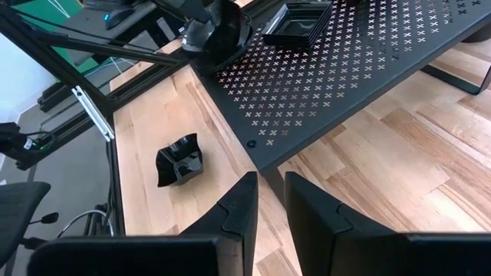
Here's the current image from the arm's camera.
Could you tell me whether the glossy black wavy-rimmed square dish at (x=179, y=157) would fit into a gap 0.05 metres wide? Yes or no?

no

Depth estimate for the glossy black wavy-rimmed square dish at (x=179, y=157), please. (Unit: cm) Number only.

44.4

